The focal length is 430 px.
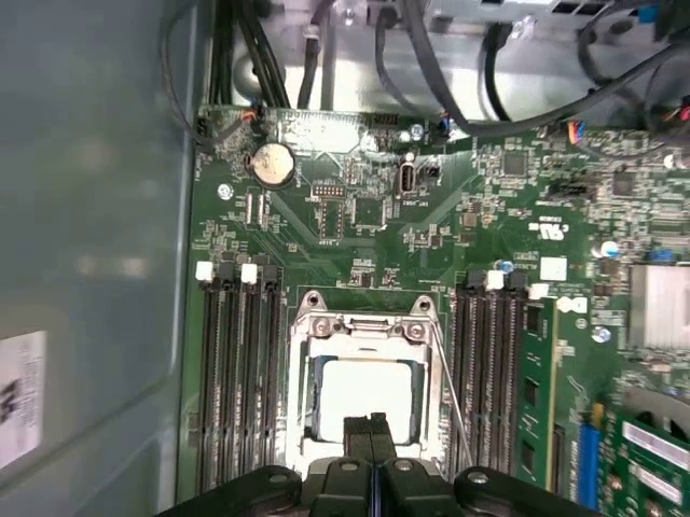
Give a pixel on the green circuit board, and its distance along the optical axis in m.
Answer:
[356, 238], 0.215 m

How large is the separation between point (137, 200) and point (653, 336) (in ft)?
0.802

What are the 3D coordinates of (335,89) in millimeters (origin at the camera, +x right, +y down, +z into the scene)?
(-4, -94, 231)

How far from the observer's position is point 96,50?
129 mm

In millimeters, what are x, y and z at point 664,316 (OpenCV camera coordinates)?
(160, 26, 211)

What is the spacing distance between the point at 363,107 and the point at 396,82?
0.023 m

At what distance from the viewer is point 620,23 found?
23.2 cm

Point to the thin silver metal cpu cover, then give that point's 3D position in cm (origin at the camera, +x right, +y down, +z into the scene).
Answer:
(367, 326), at (1.2, 3.1, 20.8)

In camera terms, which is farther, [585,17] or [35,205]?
[585,17]

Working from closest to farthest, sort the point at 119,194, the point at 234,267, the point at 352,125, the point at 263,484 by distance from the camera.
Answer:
the point at 263,484 < the point at 119,194 < the point at 234,267 < the point at 352,125

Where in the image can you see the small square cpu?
(367, 391)

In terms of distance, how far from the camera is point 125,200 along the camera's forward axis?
5.95 inches

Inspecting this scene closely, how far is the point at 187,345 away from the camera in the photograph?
20.9cm

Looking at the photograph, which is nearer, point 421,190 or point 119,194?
point 119,194

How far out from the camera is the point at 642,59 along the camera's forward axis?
0.237m

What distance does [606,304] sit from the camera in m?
0.219

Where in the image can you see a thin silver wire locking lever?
(453, 396)

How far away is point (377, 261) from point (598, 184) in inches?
4.81

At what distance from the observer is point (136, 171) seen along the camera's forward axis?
0.521 feet

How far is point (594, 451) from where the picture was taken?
0.676ft

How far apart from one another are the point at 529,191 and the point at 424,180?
55 millimetres
